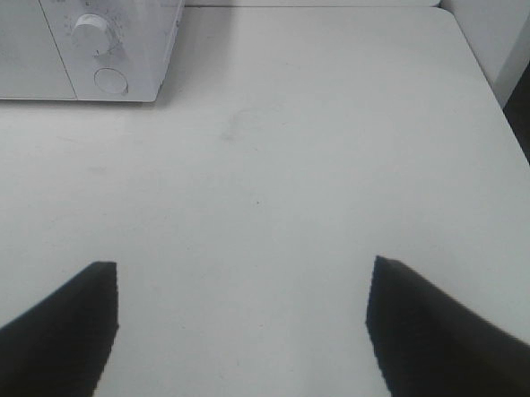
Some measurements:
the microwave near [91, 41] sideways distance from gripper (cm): 14.2 to the left
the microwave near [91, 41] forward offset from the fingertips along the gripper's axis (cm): 36.5
